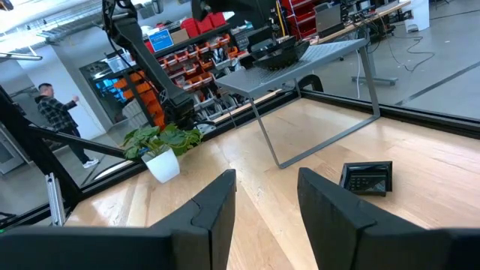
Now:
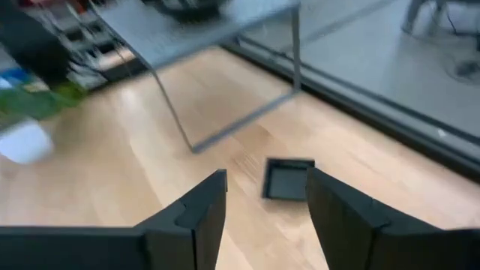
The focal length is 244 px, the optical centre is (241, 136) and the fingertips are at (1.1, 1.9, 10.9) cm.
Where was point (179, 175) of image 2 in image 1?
[268, 183]
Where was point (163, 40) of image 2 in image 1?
[259, 81]
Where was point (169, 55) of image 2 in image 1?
[262, 85]
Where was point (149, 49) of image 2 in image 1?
[249, 87]
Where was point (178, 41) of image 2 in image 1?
[268, 79]
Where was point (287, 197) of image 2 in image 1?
[365, 192]
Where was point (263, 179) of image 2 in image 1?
[341, 180]
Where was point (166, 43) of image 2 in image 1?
[261, 82]
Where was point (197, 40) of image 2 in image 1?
[282, 75]
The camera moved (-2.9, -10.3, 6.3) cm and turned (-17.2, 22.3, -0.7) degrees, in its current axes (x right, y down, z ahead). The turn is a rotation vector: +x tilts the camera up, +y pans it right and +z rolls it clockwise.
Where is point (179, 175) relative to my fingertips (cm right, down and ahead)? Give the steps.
In image 1: (268, 183)
Lens distortion: small
Without the rotation = (268, 183) rotated by (17.2, -22.3, 0.7) degrees = (170, 108)
Shift in y = 108 − 175 = -67 px
Pixels from centre = 108 − 136 = -28 px
Depth = (focal length × move down − pixels from centre × move ahead) / shift = (244 × (-10.3) − (-28) × 6.3) / (-67) = (-2513.2 − (-176.4)) / (-67) = -2336.8 / (-67) = 34.9 cm
Right of the camera = (x − centre x) × depth / focal length = (179 − 241) × 34.9 / 244 = -8.9 cm
Down from the camera = (y − centre y) × depth / focal length = (175 − 136) × 34.9 / 244 = 5.6 cm
From the fingertips = (right, down, depth) − fingertips = (-8.9, 5.6, 34.9) − (1.1, 1.9, 10.9) = (-10.0, 3.7, 24.0) cm
Between the fingers? no
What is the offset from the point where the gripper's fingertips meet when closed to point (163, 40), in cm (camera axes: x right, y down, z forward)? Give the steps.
In image 1: (259, 81)
Lens distortion: small
Without the rotation = (259, 81) rotated by (17.2, -22.3, 0.7) degrees = (158, -11)
Shift in y = -11 − 40 = -51 px
Pixels from centre = -11 − 136 = -147 px
Depth = (focal length × move down − pixels from centre × move ahead) / shift = (244 × (-10.3) − (-147) × 6.3) / (-51) = (-2513.2 − (-926.1)) / (-51) = -1587.1 / (-51) = 31.1 cm
Right of the camera ≈ -9.9 cm
Down from the camera ≈ -12.4 cm
From the fingertips = (right, down, depth) − fingertips = (-9.9, -12.4, 31.1) − (1.1, 1.9, 10.9) = (-11.0, -14.3, 20.2) cm
Between the fingers? no
